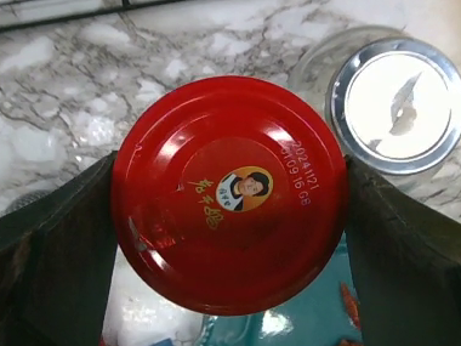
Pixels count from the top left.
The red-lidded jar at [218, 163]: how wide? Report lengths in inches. 2.5 in.
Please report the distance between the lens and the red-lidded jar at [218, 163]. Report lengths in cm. 12.5 cm.
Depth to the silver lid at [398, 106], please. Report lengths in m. 0.237 m.
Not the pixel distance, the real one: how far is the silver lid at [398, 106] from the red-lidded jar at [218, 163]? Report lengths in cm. 13.9 cm.
